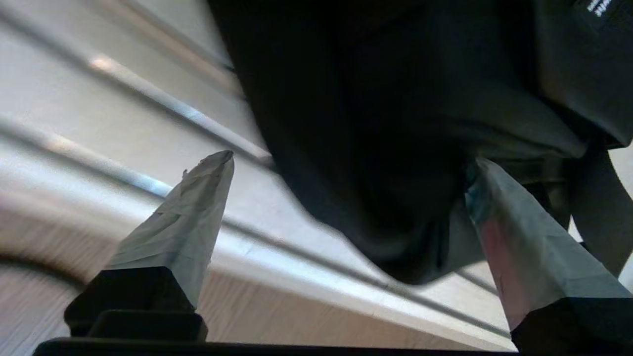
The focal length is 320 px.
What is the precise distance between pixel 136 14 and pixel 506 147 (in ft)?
0.589

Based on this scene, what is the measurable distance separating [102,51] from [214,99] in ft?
0.179

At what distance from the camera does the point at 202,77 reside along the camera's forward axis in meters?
0.170

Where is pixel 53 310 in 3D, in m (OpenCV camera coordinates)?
(-0.194, 0.096, 0.235)

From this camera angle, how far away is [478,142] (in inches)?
5.33

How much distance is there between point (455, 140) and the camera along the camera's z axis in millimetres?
134

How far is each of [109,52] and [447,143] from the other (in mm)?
162

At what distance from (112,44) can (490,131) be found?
0.581 feet

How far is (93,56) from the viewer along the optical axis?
0.497 ft

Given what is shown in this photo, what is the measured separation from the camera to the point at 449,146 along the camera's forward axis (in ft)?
0.442

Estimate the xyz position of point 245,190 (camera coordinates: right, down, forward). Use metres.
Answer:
(-0.045, 0.006, 0.202)

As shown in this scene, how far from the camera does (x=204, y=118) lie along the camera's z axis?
0.594 ft

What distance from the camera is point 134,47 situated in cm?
15.6

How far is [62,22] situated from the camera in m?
0.142

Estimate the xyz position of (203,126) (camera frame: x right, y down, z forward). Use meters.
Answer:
(-0.065, -0.031, 0.184)

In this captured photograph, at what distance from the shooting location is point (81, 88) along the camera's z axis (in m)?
0.156
